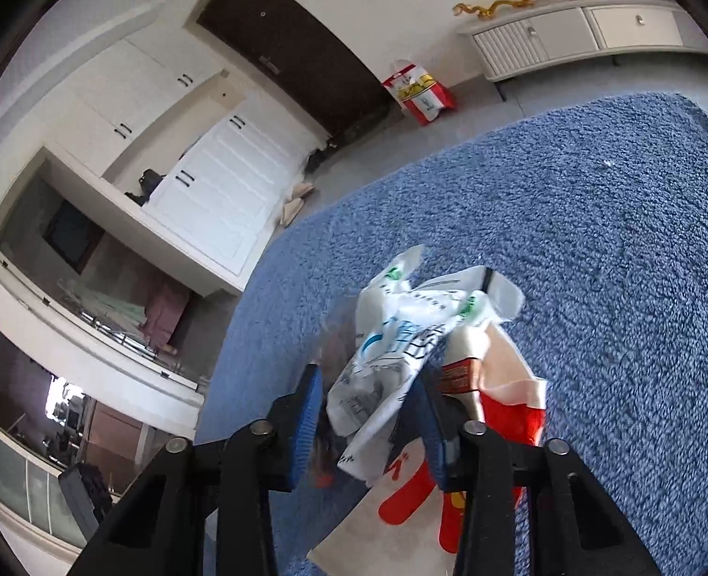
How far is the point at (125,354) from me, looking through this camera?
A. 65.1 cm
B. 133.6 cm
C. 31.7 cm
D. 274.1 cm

B.

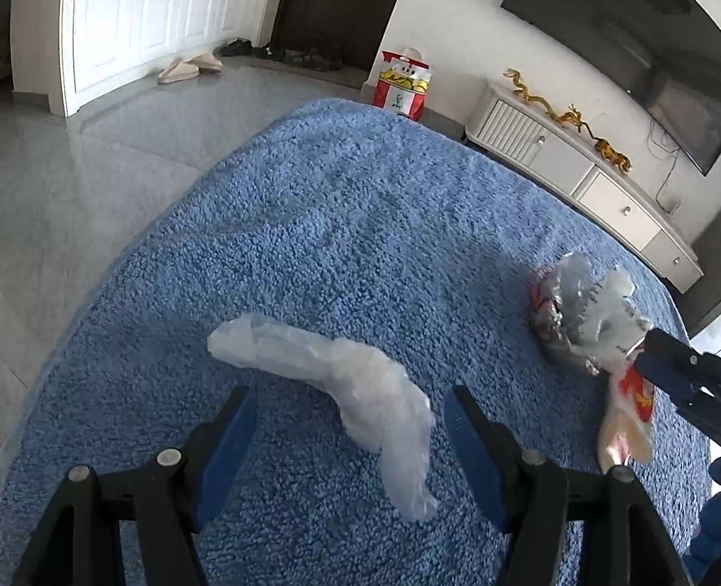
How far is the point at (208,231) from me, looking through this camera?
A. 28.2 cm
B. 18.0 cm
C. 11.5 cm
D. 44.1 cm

B.

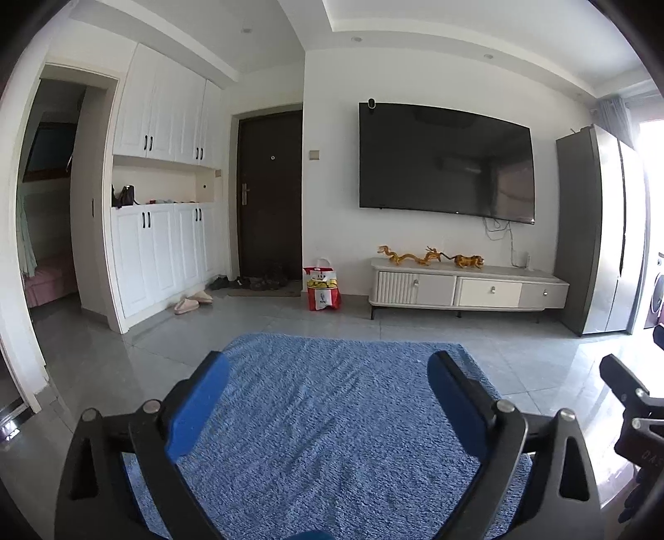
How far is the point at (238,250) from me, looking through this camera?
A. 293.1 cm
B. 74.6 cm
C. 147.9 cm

A.

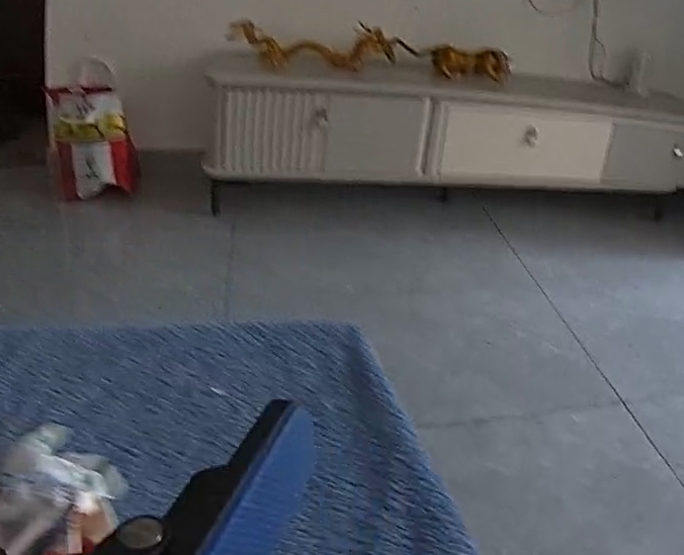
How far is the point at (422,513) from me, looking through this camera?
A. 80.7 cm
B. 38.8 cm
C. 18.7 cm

B.

